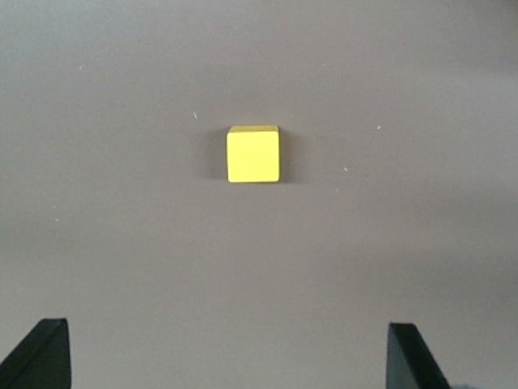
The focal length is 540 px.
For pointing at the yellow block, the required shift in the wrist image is up.
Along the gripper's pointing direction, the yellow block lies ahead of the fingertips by 363 mm.
